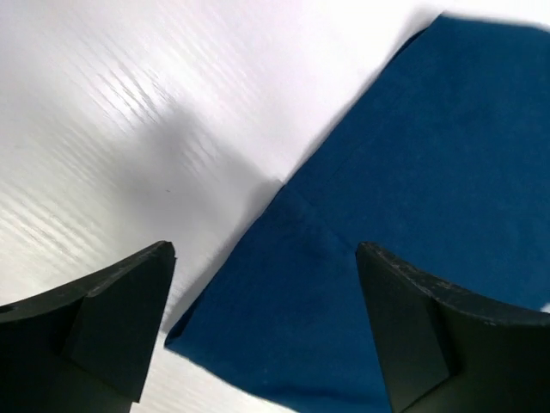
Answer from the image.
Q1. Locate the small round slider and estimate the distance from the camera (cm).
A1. Not in frame

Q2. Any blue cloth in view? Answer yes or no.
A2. Yes

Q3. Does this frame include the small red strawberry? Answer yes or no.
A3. No

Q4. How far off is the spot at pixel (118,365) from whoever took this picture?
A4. 9.8 centimetres

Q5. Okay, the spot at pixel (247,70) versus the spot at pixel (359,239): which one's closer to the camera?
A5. The spot at pixel (247,70)

